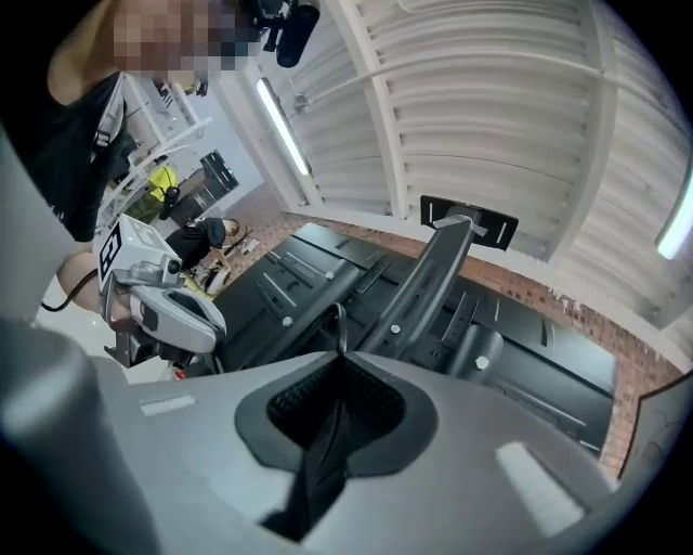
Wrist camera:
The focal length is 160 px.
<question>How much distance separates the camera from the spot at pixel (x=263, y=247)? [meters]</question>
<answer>2.21 m.</answer>
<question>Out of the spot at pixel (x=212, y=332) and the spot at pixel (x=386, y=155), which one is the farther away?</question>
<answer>The spot at pixel (x=386, y=155).</answer>
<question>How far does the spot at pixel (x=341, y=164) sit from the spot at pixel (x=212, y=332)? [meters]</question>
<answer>2.12 m.</answer>
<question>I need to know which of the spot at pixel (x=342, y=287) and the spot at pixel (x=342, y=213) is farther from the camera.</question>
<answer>The spot at pixel (x=342, y=213).</answer>
